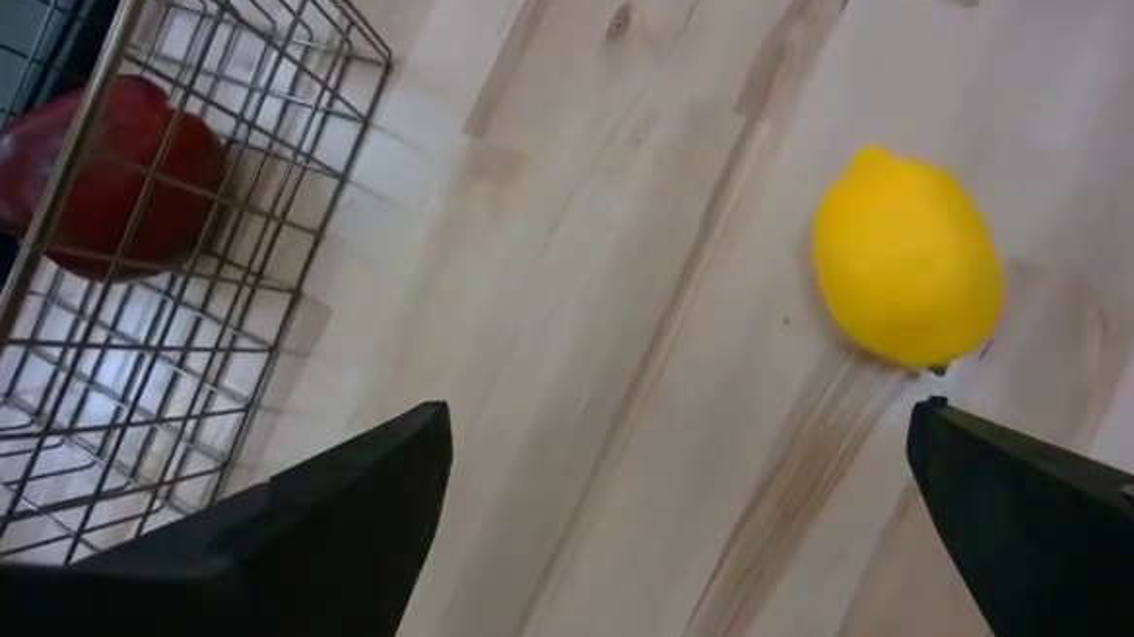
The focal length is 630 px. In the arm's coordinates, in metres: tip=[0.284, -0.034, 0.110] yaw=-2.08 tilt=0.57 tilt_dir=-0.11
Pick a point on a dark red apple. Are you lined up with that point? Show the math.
Dark red apple: pixel (107, 166)
Going straight down, the gripper lands at: (739, 429)
Offset right in the picture ~ -0.245 m
Offset up in the picture ~ 0.105 m
Picture right, in the arm's axes = (cos(yaw), sin(yaw)) = (cos(-2.08), sin(-2.08)) = (-0.487, -0.873)
Picture up, in the arm's axes = (-sin(yaw), cos(yaw)) = (0.873, -0.487)
Move = offset right * picture right + offset up * picture up = -0.245 * (-0.487, -0.873) + 0.105 * (0.873, -0.487) = (0.211, 0.163) m
Goal = tip + move = (0.284, -0.034) + (0.211, 0.163) = (0.495, 0.129) m
Length of the move = sqrt(0.211**2 + 0.163**2) = 0.267 m
Lined up (within 0.02 m)? 0.267 >= 0.02, so no
